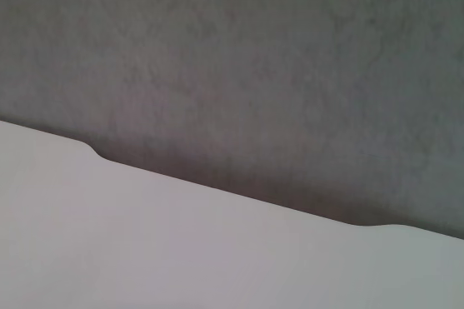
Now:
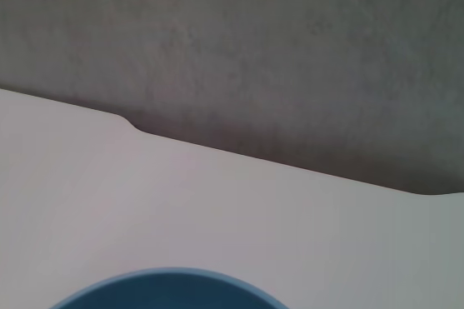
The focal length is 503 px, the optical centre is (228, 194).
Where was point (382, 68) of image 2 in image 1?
[322, 111]
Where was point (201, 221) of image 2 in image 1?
[154, 246]
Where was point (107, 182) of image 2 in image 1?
[68, 207]
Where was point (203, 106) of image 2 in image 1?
[163, 136]
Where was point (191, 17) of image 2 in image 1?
[151, 56]
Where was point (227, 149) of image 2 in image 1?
[184, 177]
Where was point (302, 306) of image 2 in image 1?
out of view
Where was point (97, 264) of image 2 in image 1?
[54, 286]
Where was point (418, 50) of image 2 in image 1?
[352, 97]
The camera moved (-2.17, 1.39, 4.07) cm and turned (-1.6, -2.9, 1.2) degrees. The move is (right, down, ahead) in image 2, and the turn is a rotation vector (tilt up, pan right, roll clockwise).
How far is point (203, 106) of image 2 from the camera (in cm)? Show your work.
Same point in image 1: (163, 136)
Lens distortion: small
Corrected for the turn = (163, 136) rotated by (1.6, 2.9, -1.2) degrees = (187, 123)
Shift in y = 123 - 106 = 17 px
Pixels from centre = 123 - 194 = -71 px
Depth = (focal length * move down - pixels from centre * move ahead) / shift = (503 * 1.39 - (-71) * 4.07) / 17 = (699.17 - (-288.97)) / 17 = 988.14 / 17 = 58.1 cm
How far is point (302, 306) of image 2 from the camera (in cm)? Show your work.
Same point in image 1: out of view, so can't triangulate
Estimated depth ~ 38.1 cm
